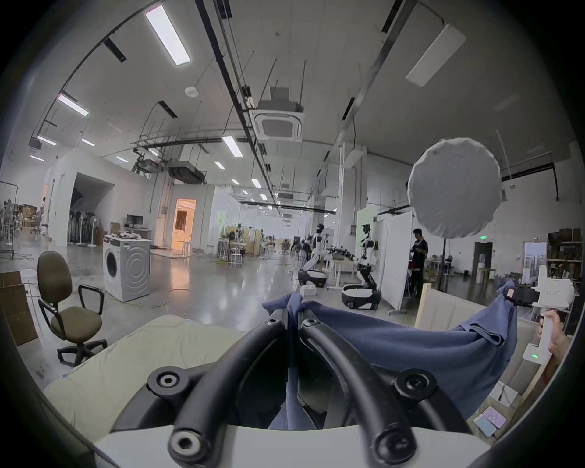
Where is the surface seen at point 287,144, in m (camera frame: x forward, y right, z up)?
(6.688, -0.211, 3.817)

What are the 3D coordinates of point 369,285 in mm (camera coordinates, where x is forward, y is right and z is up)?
(2901, 1404, -927)

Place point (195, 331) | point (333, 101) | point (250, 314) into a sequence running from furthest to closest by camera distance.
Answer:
1. point (333, 101)
2. point (250, 314)
3. point (195, 331)

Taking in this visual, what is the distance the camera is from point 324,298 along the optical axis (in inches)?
128.21

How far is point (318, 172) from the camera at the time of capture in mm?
7928

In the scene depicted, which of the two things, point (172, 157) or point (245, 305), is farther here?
point (172, 157)

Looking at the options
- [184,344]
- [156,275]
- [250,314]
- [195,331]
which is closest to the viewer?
[184,344]

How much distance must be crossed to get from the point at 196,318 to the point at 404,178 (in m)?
8.710

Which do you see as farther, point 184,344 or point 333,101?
point 333,101

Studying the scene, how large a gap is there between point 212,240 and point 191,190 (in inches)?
94.86

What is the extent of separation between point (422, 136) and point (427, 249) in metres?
4.167

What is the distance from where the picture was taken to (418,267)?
340.9 centimetres

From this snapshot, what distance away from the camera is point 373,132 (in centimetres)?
506.5

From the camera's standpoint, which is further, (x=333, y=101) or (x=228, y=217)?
(x=228, y=217)

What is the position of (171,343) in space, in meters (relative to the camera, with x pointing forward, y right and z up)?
(0.672, -0.661, -0.594)

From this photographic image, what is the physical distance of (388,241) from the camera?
3.325 meters

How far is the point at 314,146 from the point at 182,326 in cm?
731.2

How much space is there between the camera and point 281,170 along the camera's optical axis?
815.0cm

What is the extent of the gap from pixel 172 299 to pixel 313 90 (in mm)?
5826

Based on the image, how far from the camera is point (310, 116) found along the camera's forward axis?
4.906 metres

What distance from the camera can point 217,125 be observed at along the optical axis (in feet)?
17.450

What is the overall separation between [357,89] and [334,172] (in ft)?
12.810

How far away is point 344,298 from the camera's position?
2.876 meters
